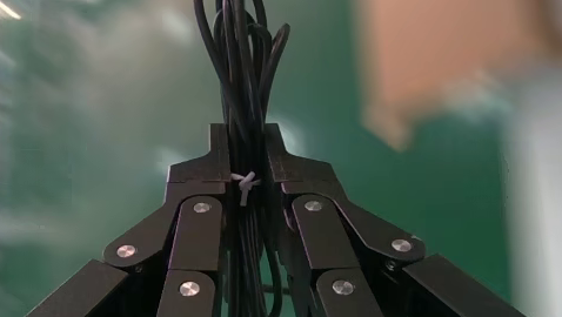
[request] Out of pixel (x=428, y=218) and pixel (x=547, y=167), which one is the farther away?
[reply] Pixel (x=428, y=218)
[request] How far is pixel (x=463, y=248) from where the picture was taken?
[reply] 52.5 cm
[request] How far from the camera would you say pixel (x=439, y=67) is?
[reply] 50.9 cm
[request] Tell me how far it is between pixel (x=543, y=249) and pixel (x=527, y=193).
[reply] 4.9 cm
